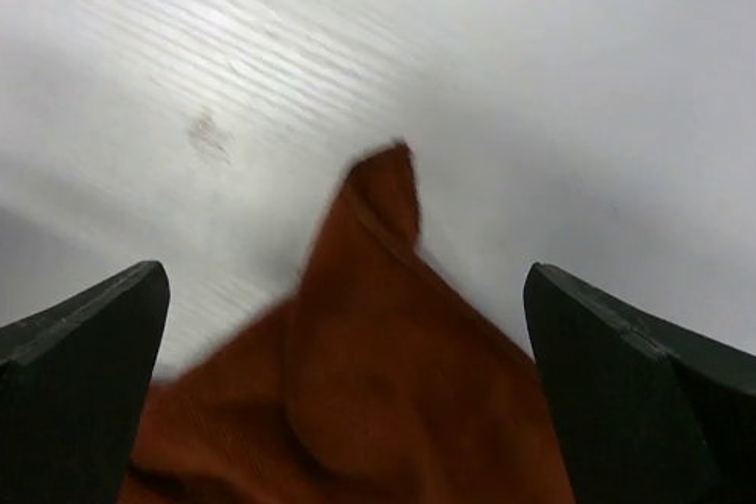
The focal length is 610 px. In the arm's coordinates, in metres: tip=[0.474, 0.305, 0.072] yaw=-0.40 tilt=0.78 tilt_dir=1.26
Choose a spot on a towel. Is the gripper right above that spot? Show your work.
Towel: pixel (372, 361)
Where the gripper would land: (349, 231)
Error right in the image ~ 0.008 m
Error up in the image ~ -0.045 m
Image right, in the arm's axes = (cos(yaw), sin(yaw)) = (cos(-0.40), sin(-0.40)) = (0.921, -0.389)
Image up, in the arm's axes = (-sin(yaw), cos(yaw)) = (0.389, 0.921)
Move = error right * image right + error up * image up = 0.008 * (0.921, -0.389) + (-0.045) * (0.389, 0.921) = (-0.010, -0.045) m
Target = tip + move = (0.474, 0.305) + (-0.010, -0.045) = (0.464, 0.260) m
Length of the move = sqrt((-0.010)**2 + (-0.045)**2) = 0.046 m
Lined up (within 0.02 m)? 0.046 >= 0.02, so no
